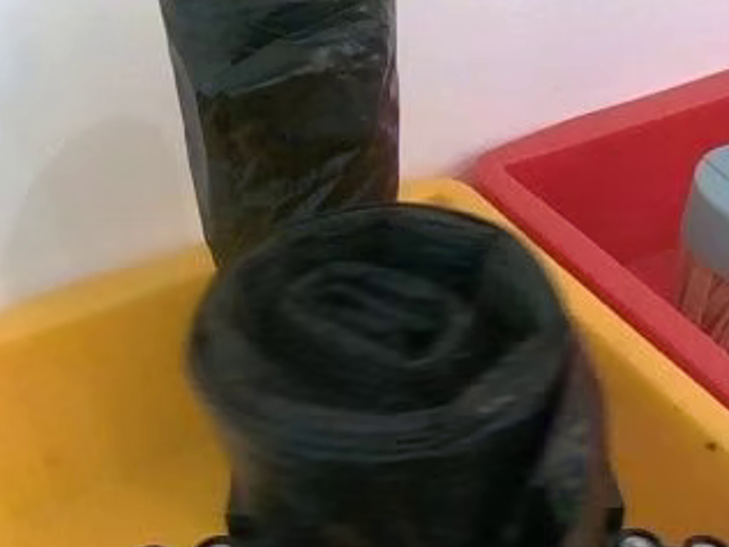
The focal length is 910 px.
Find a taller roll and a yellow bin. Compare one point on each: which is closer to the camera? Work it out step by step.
Taller roll: pixel (282, 81), depth: about 17.5 cm
Yellow bin: pixel (5, 497), depth: about 26.7 cm
Depths: 17.5 < 26.7
Closer: taller roll
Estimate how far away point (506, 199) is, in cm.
29.0
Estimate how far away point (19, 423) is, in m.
0.257
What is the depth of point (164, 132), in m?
0.243
